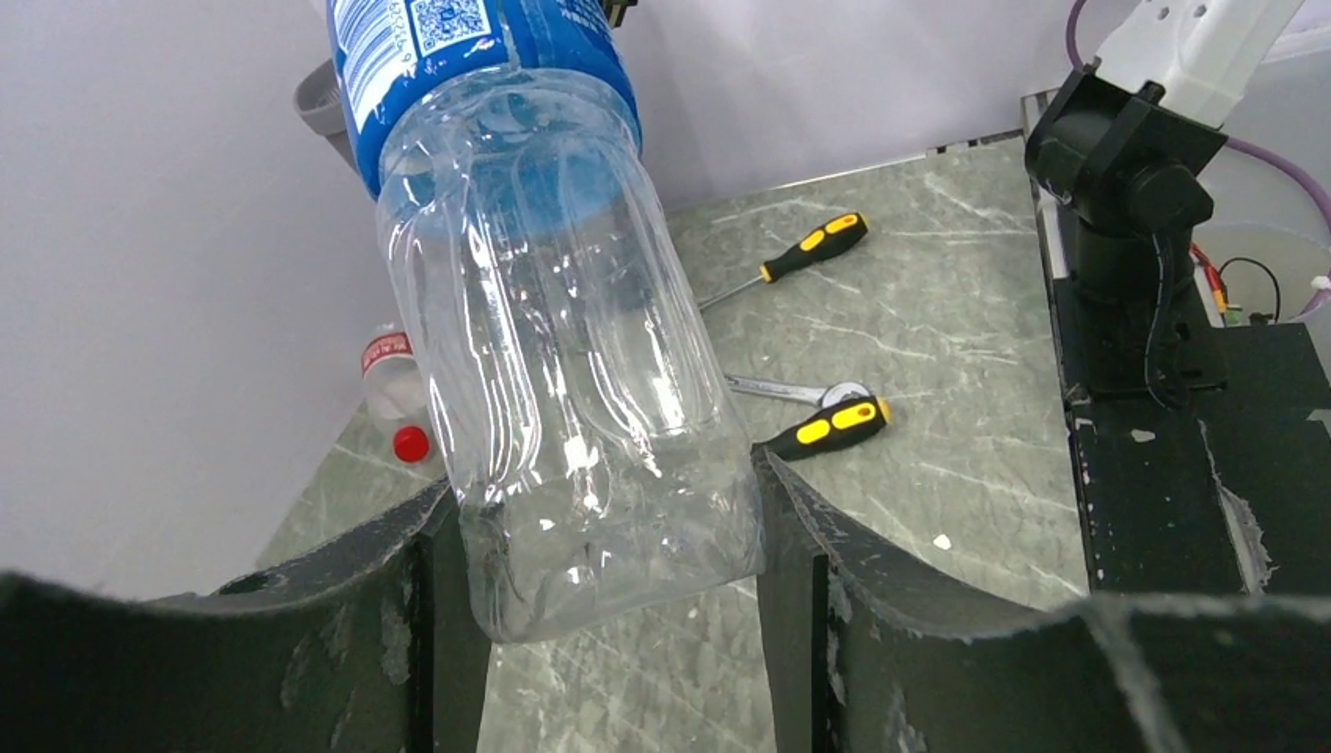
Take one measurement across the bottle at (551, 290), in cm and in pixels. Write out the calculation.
True size ≈ 5.2 cm
Opposite edges: (408, 328), (676, 258)
Size in the image = √((676 − 408)² + (328 − 258)²) = 277 px
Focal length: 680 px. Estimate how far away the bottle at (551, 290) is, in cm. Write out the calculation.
Distance = focal length × true size / size in the image = 680 × 5.2 / 277 = 12.8 cm
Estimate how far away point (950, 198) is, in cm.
61.1
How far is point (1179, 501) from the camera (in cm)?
36.0
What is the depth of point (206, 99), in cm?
66.9
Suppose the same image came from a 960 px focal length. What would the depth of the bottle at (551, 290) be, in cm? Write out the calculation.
Distance = focal length × true size / size in the image = 960 × 5.2 / 277 = 18.0 cm
